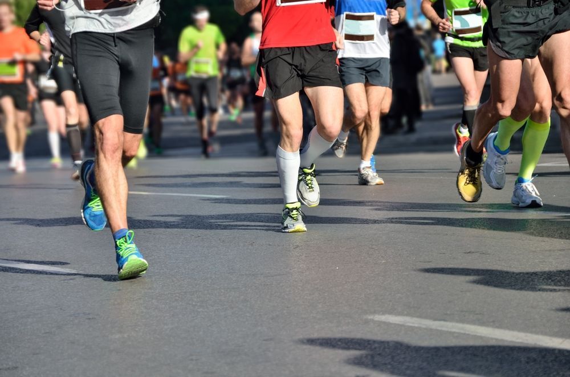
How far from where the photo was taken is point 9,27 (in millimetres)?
14664

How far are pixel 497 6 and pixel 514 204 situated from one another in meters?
1.68

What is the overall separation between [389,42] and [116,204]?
4605 mm

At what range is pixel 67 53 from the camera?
34.9 feet

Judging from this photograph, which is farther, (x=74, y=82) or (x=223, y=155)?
(x=223, y=155)

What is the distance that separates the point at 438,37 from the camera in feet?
187

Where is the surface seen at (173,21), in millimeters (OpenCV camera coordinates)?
(-6488, -9707, 61906)

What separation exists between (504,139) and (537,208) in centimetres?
52

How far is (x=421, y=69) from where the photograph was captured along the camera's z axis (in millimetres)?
19750

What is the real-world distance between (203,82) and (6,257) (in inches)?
405

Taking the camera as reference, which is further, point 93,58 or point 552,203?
point 552,203

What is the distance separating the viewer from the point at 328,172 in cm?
1138

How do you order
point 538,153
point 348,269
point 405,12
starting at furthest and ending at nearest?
point 405,12 → point 538,153 → point 348,269

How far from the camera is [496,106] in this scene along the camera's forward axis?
21.7 feet

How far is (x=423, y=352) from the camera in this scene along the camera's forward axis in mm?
3752

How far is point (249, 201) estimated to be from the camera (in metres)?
8.87

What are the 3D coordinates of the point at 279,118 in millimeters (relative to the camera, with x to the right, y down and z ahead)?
(-34, -443, 6750)

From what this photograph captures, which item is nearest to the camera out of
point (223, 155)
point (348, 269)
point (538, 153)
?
point (348, 269)

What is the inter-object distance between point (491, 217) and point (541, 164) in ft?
12.5

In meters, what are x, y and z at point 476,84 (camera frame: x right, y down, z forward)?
(1.76, -0.95, 9.75)

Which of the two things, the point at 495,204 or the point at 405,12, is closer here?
the point at 495,204

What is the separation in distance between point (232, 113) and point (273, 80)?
23193mm

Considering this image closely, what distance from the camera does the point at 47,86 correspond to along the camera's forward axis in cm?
1516
